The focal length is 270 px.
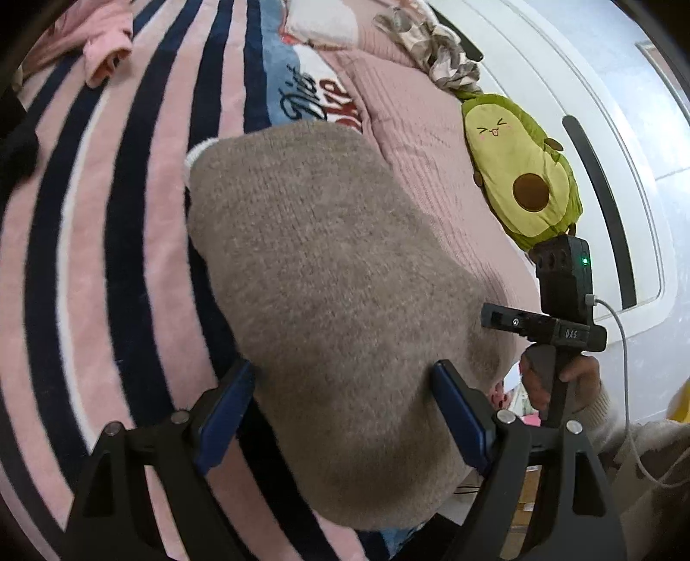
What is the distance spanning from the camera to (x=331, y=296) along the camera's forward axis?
4.36 inches

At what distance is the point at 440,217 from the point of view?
1.099ft

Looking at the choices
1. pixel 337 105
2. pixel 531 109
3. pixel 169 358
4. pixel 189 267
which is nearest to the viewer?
pixel 169 358

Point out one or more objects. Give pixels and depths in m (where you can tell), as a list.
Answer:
- pink garment [104, 48]
- striped blanket [86, 242]
- folded brown sweater [328, 302]: 0.110 m
- avocado plush [518, 173]: 0.416 m

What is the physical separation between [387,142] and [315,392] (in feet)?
1.195

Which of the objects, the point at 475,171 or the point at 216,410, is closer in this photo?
the point at 216,410

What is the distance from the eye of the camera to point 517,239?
473mm

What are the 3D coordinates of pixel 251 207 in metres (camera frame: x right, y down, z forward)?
(-0.045, -0.040, 0.118)

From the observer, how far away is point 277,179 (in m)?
0.123

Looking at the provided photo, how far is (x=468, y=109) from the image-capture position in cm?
43.8

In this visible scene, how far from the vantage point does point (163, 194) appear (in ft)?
0.522

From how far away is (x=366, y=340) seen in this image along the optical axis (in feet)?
0.361

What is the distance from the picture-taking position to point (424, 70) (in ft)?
1.345

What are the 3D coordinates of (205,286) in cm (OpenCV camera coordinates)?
(-9.9, -0.3, 17.1)

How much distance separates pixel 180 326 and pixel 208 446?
4.46 inches

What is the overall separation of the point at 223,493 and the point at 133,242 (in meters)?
0.187

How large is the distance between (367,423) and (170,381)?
126 millimetres

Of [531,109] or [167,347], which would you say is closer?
[167,347]
